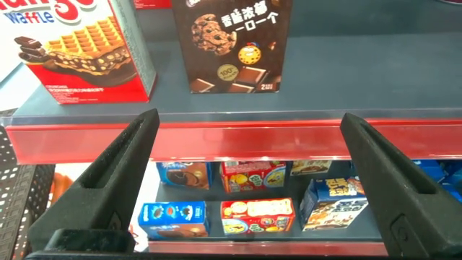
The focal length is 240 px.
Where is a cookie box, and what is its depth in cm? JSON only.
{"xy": [257, 216], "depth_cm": 48.1}
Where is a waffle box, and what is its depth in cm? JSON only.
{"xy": [74, 38], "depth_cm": 18.3}
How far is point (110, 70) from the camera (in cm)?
20.6
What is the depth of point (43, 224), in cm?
6.7
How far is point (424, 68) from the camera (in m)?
0.25
